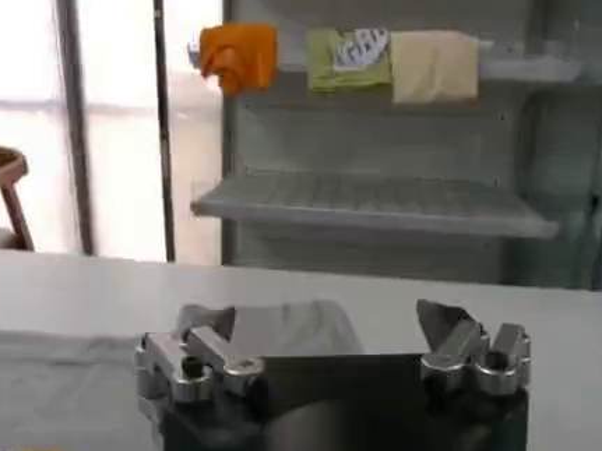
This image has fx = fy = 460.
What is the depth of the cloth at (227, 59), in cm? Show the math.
Physical size ≈ 18.0 cm
Edges: (200, 59), (275, 59)
Apparent size = 275 - 200 = 75 px
Depth = focal length × physical size / apparent size = 460 × 18.0 / 75 = 110.4 cm
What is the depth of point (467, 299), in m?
0.551
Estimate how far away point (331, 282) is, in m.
0.581
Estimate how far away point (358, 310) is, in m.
0.513
